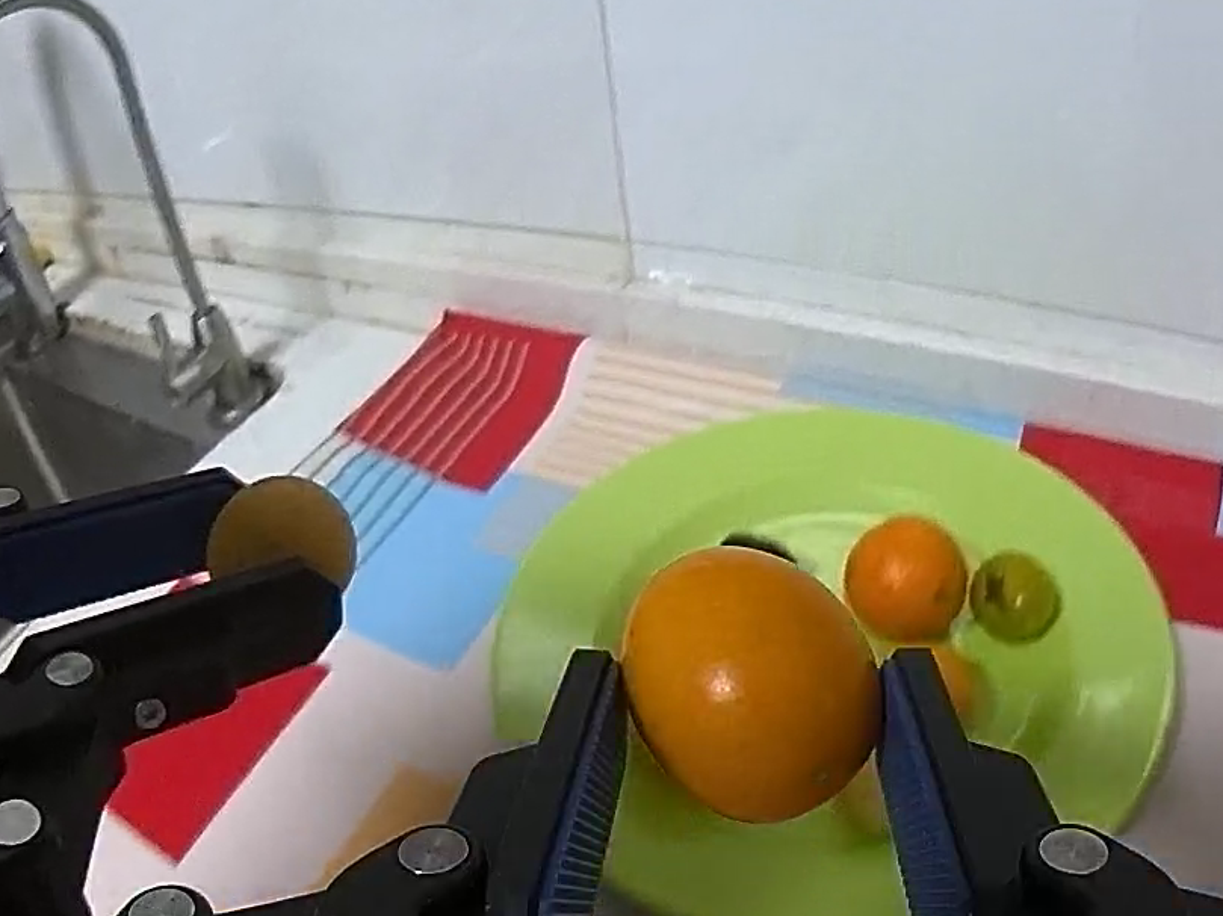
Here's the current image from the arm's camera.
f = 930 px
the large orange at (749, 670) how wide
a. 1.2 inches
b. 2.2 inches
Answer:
a. 1.2 inches
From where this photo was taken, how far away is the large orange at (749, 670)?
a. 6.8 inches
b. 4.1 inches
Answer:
b. 4.1 inches
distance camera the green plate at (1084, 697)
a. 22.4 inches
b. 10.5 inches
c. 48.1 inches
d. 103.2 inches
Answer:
b. 10.5 inches
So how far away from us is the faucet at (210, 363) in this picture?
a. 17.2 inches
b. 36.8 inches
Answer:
a. 17.2 inches
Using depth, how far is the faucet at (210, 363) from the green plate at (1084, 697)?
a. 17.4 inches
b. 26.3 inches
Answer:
a. 17.4 inches
